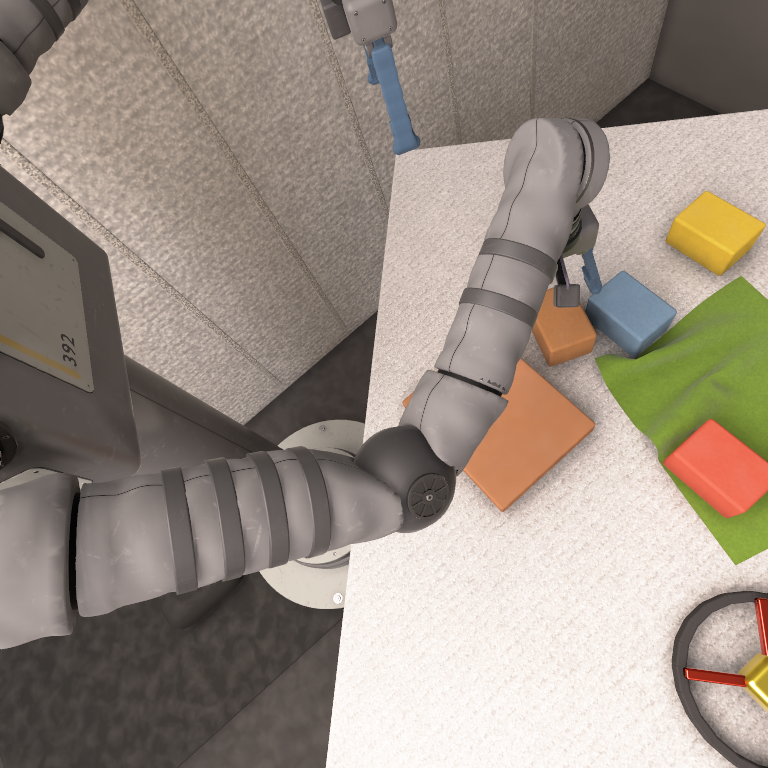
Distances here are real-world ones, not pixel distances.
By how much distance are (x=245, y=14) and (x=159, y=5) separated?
0.474 feet

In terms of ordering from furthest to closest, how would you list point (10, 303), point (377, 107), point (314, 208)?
point (314, 208) → point (377, 107) → point (10, 303)

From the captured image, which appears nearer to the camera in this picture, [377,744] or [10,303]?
[10,303]

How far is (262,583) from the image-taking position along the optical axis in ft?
4.897

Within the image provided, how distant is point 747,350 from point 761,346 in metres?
0.021

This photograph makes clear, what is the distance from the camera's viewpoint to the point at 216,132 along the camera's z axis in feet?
3.170

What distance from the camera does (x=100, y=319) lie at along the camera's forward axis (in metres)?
0.565

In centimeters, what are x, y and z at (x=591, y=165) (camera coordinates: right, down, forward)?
(18.8, -19.8, 46.3)

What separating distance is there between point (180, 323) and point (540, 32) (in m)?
1.187

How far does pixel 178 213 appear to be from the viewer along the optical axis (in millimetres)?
1032

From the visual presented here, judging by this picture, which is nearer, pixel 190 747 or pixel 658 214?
pixel 658 214

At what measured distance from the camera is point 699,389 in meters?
0.709

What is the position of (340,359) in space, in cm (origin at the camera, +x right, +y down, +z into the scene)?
(-14.6, -8.2, 171.5)

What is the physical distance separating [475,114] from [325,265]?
57.6 centimetres

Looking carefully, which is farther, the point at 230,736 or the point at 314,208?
the point at 230,736

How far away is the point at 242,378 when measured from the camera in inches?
60.14

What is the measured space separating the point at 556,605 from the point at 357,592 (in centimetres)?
27.2

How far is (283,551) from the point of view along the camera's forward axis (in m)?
0.394

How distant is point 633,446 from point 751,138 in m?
0.575

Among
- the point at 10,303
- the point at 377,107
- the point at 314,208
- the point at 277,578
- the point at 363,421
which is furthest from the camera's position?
the point at 363,421

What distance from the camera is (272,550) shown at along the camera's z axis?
38.9 cm

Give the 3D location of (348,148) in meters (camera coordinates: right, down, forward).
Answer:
(-0.083, -0.549, 1.193)

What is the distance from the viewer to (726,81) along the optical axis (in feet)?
5.318
